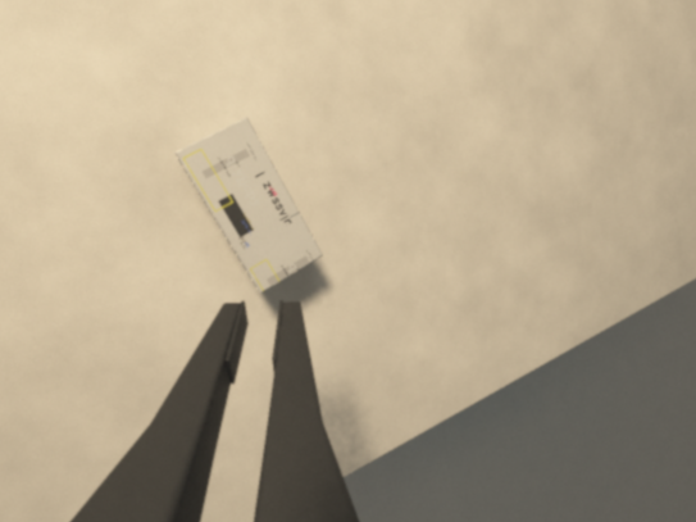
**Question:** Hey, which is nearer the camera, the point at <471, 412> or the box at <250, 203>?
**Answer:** The box at <250, 203> is nearer.

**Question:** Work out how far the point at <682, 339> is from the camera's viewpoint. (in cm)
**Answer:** Close to 143.1 cm.

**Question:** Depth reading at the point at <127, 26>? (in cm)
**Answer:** That's 20.9 cm.

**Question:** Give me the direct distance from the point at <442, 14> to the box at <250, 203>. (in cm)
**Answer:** My estimate is 20.5 cm.

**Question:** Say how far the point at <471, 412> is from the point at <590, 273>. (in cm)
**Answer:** Around 90.7 cm.

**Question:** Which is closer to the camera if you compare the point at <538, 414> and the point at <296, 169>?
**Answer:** The point at <296, 169> is in front.

